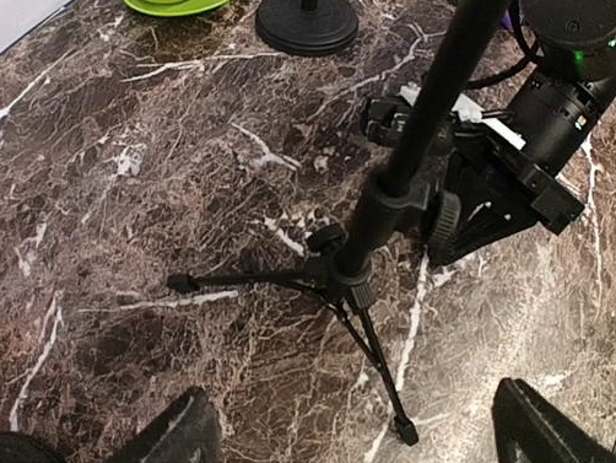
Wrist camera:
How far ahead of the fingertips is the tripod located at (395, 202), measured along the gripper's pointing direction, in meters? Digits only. 0.072
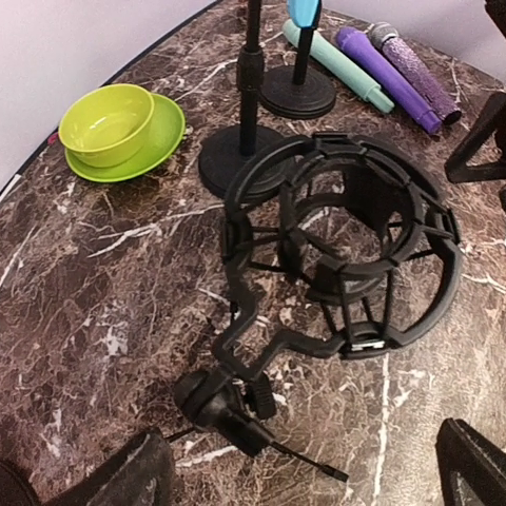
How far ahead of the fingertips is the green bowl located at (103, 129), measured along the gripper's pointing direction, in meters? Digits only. 0.342
